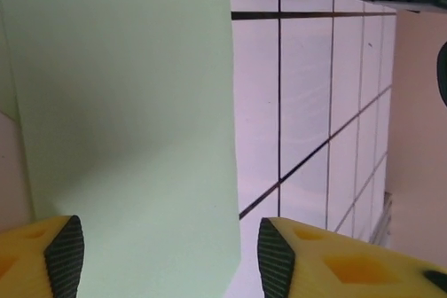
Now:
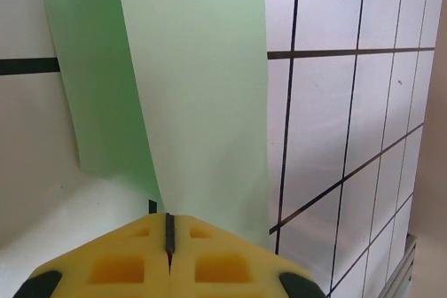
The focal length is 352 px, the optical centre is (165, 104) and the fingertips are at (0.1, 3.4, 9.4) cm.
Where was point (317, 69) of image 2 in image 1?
[302, 31]
